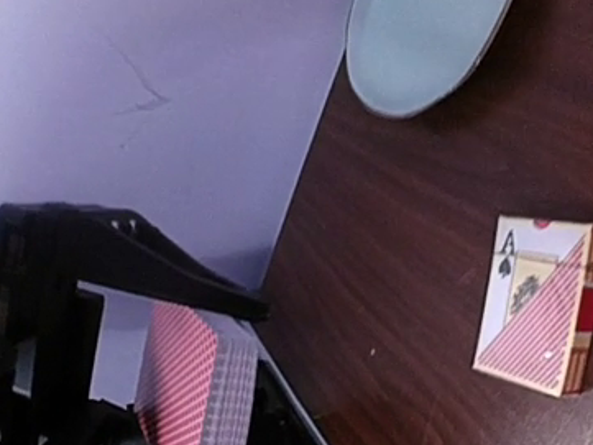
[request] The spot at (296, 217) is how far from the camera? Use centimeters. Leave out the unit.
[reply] 56.3
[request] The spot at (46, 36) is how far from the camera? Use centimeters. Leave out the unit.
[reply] 47.9
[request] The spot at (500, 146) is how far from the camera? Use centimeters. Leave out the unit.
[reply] 34.3
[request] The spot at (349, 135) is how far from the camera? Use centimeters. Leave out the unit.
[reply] 50.4
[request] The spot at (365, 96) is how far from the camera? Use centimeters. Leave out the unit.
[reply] 44.8
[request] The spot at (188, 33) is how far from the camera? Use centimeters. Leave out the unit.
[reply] 52.6
